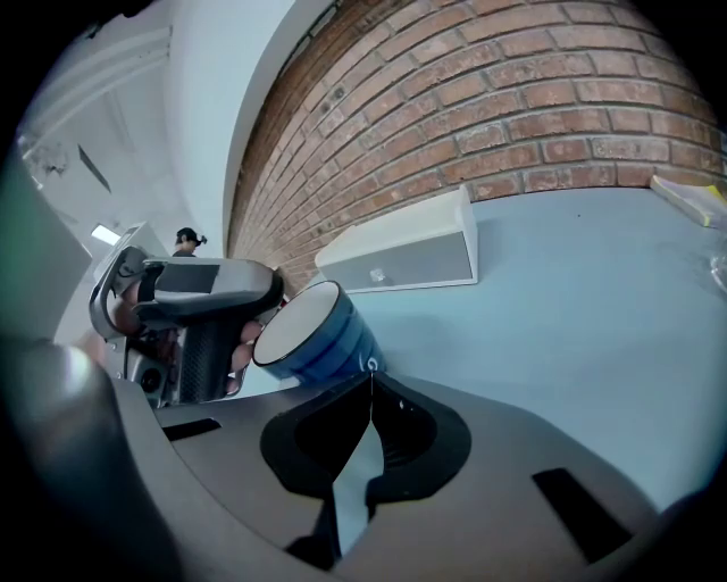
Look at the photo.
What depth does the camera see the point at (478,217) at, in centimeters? The point at (478,217) sits about 29.8cm away.
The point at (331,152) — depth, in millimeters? I'd say 481mm.
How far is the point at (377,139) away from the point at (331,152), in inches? Close to 7.2in.
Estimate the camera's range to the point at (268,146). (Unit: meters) 0.578m from the camera.
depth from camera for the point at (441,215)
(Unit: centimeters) 17.7cm.
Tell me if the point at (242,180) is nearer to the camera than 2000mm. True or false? true
